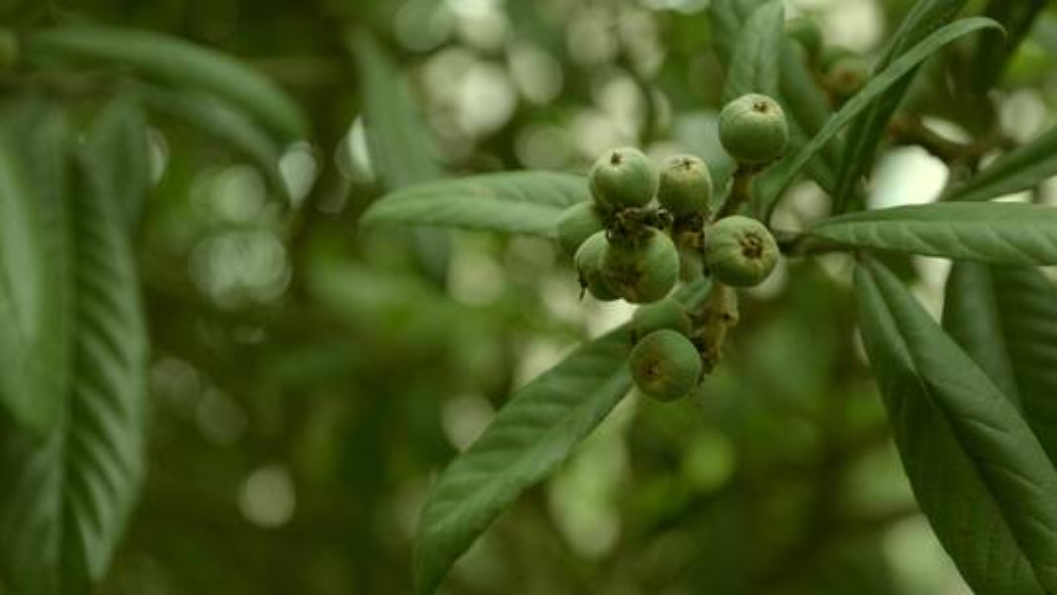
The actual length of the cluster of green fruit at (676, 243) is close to 7.9 cm.
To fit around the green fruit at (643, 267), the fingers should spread 2.0 cm.
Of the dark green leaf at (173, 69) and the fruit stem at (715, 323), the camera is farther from the dark green leaf.
